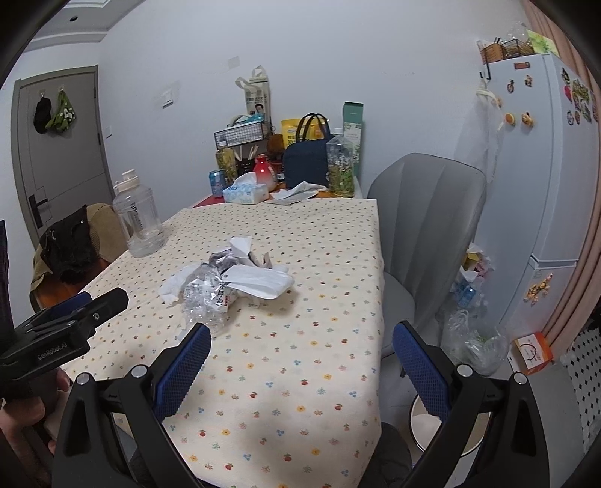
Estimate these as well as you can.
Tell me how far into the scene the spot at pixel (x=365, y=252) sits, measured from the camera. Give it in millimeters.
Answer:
436 millimeters
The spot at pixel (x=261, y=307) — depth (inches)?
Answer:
13.0 inches
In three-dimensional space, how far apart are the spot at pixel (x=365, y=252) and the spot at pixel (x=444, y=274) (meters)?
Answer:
0.258 meters
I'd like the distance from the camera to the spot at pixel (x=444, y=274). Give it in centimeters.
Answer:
50.8 centimeters
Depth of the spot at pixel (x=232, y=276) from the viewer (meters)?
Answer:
0.300 meters
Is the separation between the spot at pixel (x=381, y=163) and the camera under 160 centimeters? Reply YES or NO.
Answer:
YES
